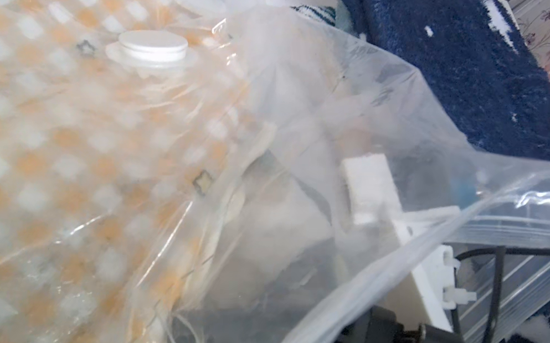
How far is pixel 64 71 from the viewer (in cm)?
21.8

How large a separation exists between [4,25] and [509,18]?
19.43 inches

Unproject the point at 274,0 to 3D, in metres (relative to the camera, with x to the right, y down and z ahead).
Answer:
(-0.005, -0.167, 0.418)

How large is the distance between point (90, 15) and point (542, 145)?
398mm

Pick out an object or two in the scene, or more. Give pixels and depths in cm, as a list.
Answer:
- round white valve cap (153, 46): 25.6 cm

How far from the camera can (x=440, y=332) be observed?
0.150m

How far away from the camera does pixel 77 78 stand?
0.221 metres

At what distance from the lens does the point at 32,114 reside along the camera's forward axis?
0.195m

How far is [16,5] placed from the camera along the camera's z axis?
8.40 inches

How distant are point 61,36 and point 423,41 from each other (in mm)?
298

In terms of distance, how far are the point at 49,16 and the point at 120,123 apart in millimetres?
80

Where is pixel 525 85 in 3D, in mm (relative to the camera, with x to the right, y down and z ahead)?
(241, -76, 423)

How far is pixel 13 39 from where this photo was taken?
206mm

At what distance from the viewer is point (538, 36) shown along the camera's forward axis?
2.632 ft

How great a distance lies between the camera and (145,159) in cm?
21.9
